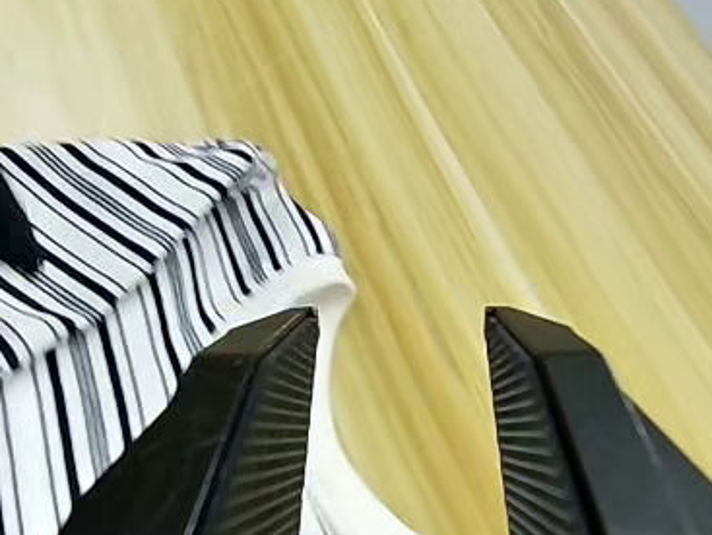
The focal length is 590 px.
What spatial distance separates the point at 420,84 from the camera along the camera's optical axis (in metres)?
0.386

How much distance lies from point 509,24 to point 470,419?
1.244 ft

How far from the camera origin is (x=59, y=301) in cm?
20.5

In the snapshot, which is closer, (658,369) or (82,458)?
(82,458)

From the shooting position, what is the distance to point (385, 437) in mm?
233

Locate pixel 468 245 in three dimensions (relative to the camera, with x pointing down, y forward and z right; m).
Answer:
(-0.012, 0.319, 0.062)

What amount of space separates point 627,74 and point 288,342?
0.584 metres

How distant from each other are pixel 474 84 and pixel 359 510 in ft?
1.027

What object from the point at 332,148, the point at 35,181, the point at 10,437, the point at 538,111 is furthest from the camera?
the point at 538,111

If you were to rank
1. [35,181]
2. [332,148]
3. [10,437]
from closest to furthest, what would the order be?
[10,437]
[35,181]
[332,148]

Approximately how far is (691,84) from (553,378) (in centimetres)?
69.5

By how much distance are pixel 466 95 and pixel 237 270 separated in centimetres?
23.9

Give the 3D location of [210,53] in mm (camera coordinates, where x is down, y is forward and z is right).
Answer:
(-110, 316, -74)

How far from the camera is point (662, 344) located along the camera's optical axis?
34.4 centimetres

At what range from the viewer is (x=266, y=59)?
333 mm

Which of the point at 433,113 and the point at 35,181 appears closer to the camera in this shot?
the point at 35,181

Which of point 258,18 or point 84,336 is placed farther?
point 258,18

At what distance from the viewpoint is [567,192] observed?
0.393 meters

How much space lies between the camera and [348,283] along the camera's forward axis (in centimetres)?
24.4

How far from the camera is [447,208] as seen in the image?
32.8 cm

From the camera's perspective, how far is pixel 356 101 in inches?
13.67

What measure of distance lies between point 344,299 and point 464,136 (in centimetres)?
17.8

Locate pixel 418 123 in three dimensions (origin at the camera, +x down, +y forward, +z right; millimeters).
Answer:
(-88, 361, 38)
